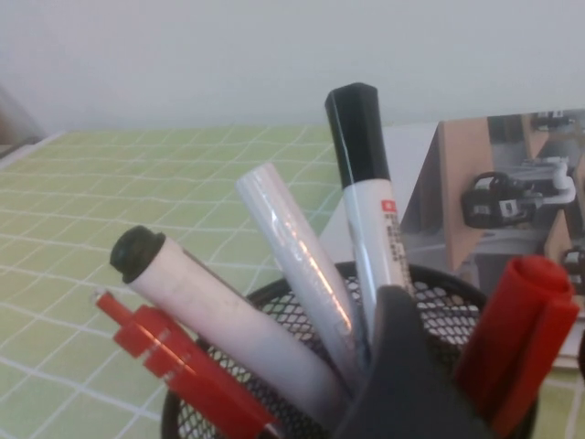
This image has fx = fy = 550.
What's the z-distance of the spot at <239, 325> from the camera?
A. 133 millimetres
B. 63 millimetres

A. 133 millimetres

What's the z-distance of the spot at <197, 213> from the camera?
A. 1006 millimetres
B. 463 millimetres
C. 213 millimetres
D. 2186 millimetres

B. 463 millimetres

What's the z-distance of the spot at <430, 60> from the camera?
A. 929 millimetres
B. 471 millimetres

B. 471 millimetres

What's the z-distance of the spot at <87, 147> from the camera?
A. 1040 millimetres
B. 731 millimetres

B. 731 millimetres

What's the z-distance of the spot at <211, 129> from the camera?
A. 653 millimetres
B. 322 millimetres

A. 653 millimetres

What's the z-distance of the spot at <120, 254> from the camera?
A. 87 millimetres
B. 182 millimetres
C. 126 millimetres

C. 126 millimetres

